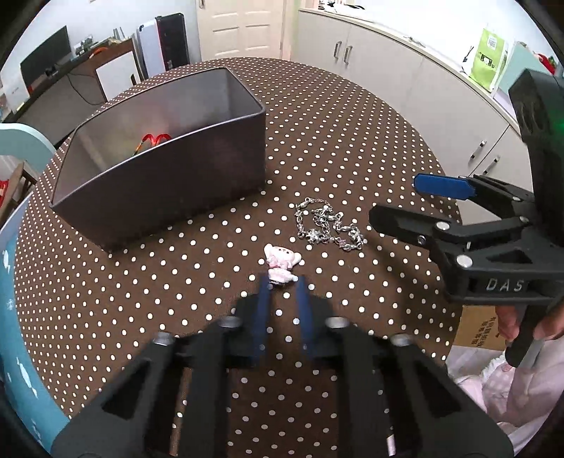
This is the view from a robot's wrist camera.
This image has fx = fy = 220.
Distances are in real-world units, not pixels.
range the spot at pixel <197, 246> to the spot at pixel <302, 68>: 329 millimetres
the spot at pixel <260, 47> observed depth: 1596 millimetres
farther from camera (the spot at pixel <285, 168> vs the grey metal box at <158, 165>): the spot at pixel <285, 168>
